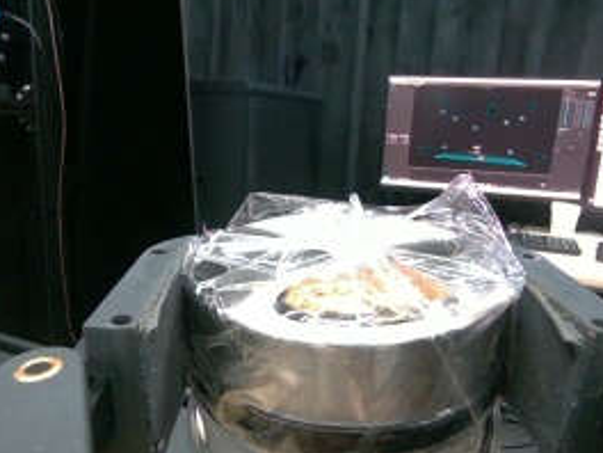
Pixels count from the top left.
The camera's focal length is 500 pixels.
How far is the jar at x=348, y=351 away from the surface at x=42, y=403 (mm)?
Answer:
39 millimeters
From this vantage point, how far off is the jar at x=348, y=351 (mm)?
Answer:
68 millimeters
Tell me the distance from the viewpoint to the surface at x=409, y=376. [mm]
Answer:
70 millimeters
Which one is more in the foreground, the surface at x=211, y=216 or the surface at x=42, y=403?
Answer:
the surface at x=42, y=403
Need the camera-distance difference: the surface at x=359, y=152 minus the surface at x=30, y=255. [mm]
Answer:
796 millimeters
